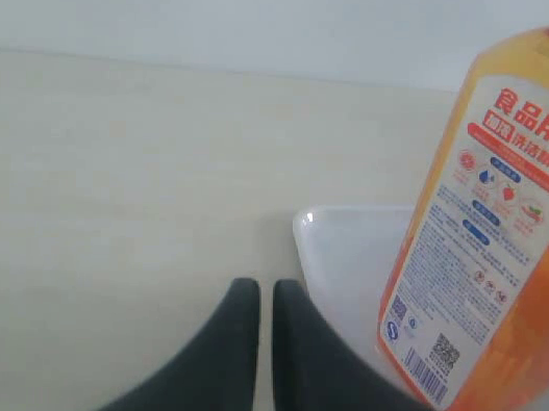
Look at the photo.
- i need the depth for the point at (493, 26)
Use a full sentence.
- Seen from the camera, the point at (493, 26) lies at a depth of 63.3 cm.
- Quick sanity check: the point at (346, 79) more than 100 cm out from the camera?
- No.
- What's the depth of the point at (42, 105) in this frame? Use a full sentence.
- The depth of the point at (42, 105) is 53.4 cm.
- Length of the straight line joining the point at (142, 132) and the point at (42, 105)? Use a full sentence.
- The 3D distance between the point at (142, 132) and the point at (42, 105) comes to 11.4 cm.
